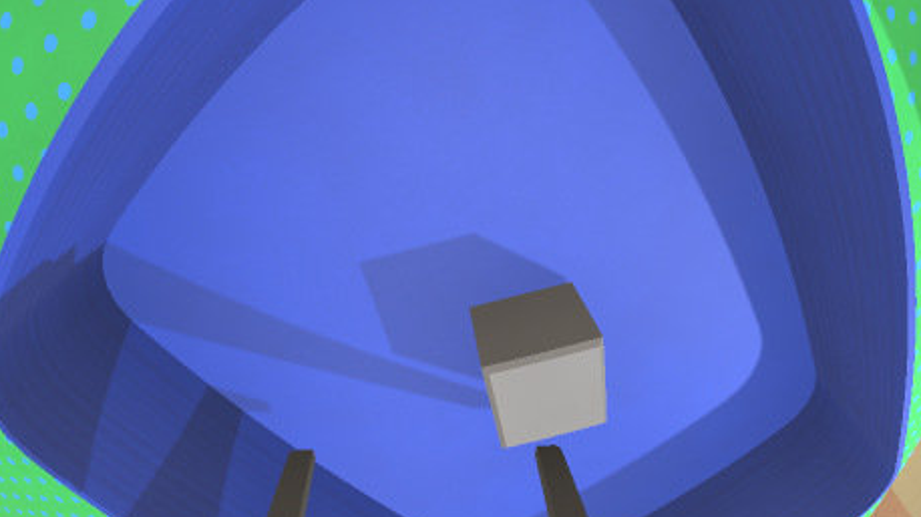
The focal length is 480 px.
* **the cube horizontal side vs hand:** right
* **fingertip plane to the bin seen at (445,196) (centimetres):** 1.3
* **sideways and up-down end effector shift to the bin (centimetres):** 0.5 right, 6.3 up
